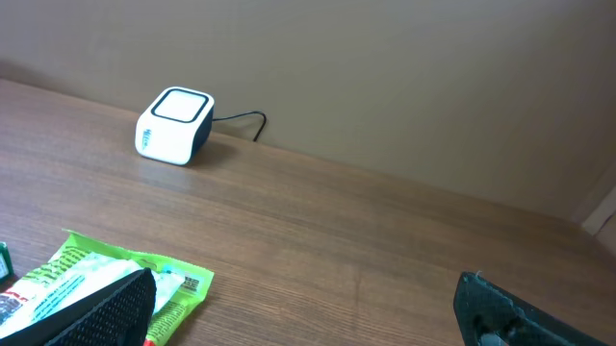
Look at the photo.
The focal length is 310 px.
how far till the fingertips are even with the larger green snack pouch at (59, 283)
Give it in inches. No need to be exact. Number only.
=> 4
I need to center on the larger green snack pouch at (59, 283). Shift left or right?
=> left
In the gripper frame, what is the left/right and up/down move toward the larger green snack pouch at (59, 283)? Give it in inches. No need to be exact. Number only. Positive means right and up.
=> [-7, -4]
